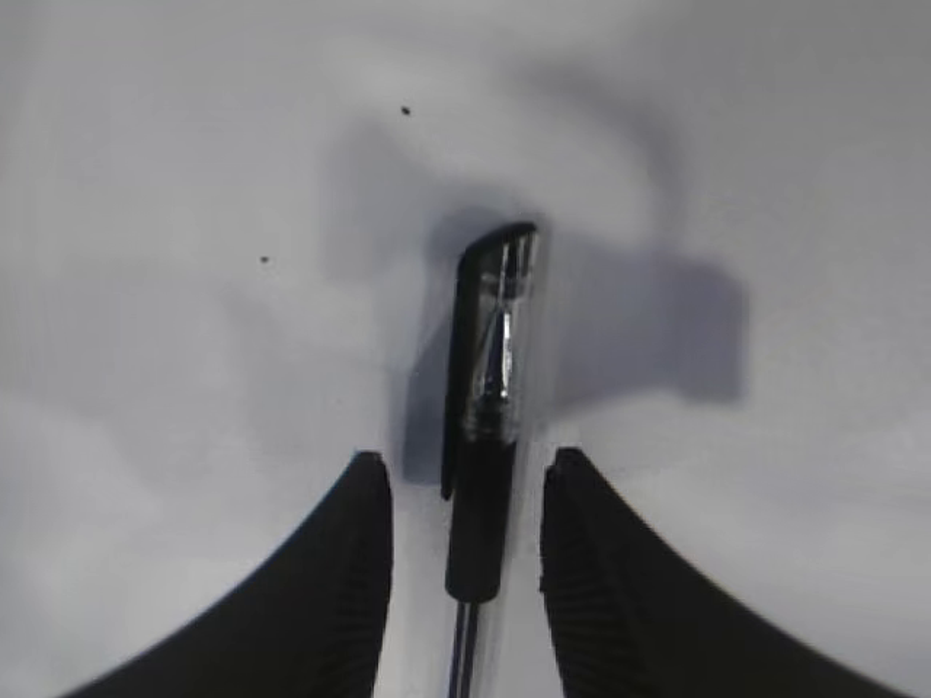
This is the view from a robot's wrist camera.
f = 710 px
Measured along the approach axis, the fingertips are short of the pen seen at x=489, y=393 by 0.3in.
